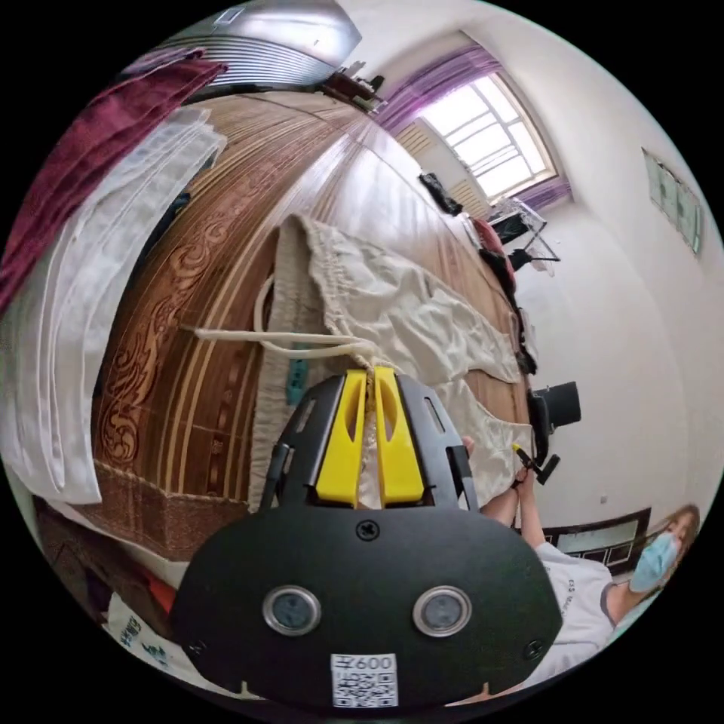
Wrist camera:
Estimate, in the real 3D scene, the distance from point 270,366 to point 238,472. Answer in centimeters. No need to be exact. It comes to 12 cm.
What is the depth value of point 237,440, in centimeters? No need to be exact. I'd estimate 19 cm.
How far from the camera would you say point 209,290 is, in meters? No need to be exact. The depth is 0.20 m.
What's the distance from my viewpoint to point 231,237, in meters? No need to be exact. Depth: 0.22 m.
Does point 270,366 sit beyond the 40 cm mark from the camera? no
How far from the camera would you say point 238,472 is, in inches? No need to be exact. Roughly 7 in from the viewpoint.
